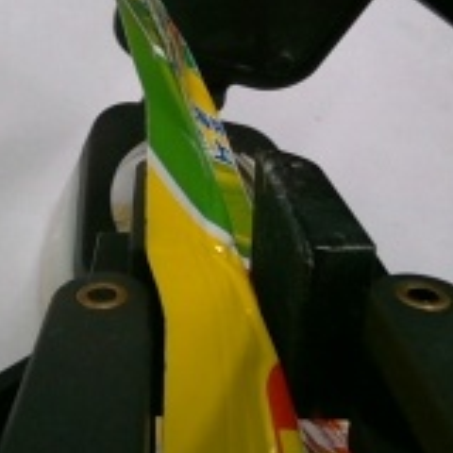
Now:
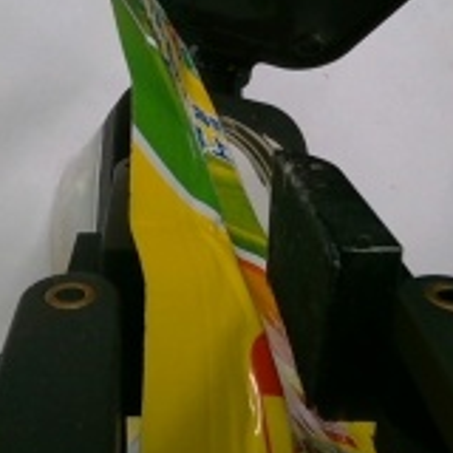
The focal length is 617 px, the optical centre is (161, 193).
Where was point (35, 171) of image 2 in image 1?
[24, 214]
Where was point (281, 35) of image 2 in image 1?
[252, 55]
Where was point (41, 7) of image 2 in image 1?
[31, 61]
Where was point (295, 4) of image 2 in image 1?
[258, 19]
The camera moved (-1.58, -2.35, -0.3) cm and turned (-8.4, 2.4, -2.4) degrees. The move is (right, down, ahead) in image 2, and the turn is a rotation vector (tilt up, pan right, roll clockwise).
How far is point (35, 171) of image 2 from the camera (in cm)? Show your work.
In image 1: (24, 214)
Lens distortion: small
With the camera's turn undone = (24, 214) rotated by (8.4, -2.4, 2.4) degrees = (-3, 117)
Shift in y = 117 − 171 = -54 px
Pixels from centre = 117 − 193 = -76 px
Depth = (focal length × move down − pixels from centre × move ahead) / shift = (617 × (-2.35) − (-76) × (-0.3)) / (-54) = (-1449.95 − 22.8) / (-54) = -1472.75 / (-54) = 27.3 cm
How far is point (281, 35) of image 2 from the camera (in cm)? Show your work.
In image 1: (252, 55)
Lens distortion: small
With the camera's turn undone = (252, 55) rotated by (8.4, -2.4, 2.4) degrees = (237, -39)
Shift in y = -39 − 35 = -74 px
Pixels from centre = -39 − 193 = -232 px
Depth = (focal length × move down − pixels from centre × move ahead) / shift = (617 × (-2.35) − (-232) × (-0.3)) / (-74) = (-1449.95 − 69.6) / (-74) = -1519.55 / (-74) = 20.5 cm
